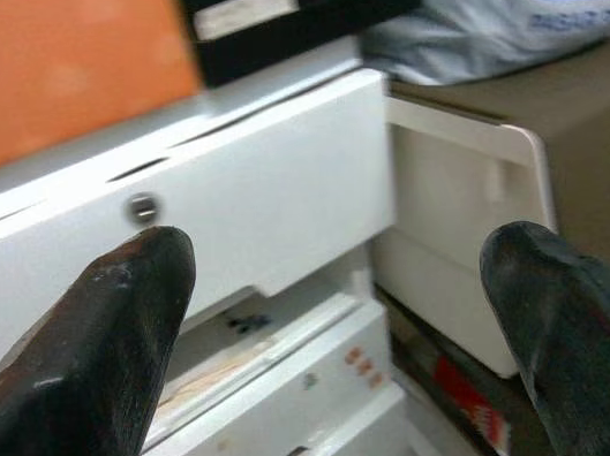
deeper object, point (422, 59) vs point (381, 378): point (381, 378)
deeper object, point (303, 388) vs point (287, 257): point (303, 388)
depth reading for point (255, 341) (cm): 51.4
point (204, 357) distance to camera (cm): 50.5
point (326, 313) camera distance (cm): 52.4
point (326, 313) distance from point (381, 378) (cm): 12.6
